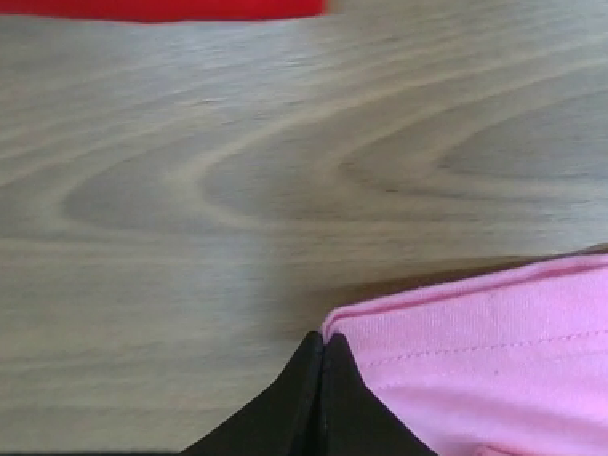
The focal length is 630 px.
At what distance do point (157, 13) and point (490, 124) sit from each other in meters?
0.074

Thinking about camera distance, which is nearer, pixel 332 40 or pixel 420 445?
pixel 420 445

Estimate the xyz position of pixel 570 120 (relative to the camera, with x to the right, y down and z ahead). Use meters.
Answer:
(0.061, -0.024, 0.140)

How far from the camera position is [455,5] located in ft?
0.443

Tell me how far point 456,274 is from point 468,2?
0.063 meters

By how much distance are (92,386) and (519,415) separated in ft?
0.390

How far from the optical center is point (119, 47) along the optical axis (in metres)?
0.145

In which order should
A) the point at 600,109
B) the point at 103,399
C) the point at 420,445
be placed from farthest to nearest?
the point at 103,399 → the point at 600,109 → the point at 420,445

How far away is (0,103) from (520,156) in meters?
0.121

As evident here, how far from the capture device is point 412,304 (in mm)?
158

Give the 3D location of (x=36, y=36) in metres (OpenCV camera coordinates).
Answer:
(-0.059, -0.042, 0.146)

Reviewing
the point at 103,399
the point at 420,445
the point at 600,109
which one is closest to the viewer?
the point at 420,445

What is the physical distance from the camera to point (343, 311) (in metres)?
0.159

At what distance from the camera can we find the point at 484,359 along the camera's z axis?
6.42 inches

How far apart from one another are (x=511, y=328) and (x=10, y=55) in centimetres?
13.7

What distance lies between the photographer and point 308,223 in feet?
0.505

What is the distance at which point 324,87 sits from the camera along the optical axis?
143 mm

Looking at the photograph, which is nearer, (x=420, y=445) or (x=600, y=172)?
(x=420, y=445)

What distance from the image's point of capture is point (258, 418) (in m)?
0.092

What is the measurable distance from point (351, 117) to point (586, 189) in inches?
2.29

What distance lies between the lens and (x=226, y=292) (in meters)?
0.162

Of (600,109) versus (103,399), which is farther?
(103,399)

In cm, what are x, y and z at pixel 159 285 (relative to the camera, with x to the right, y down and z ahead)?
(-3.7, 1.5, 16.3)
